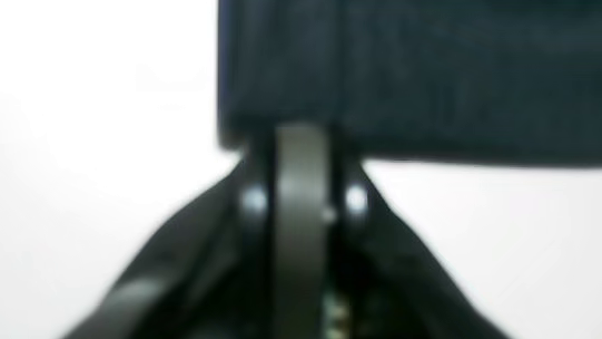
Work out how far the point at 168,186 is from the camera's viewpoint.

124mm

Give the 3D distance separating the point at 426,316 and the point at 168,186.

67mm

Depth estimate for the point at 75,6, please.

126mm

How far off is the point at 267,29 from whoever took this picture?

131mm

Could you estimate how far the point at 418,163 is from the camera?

136mm

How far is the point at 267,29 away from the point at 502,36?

55mm

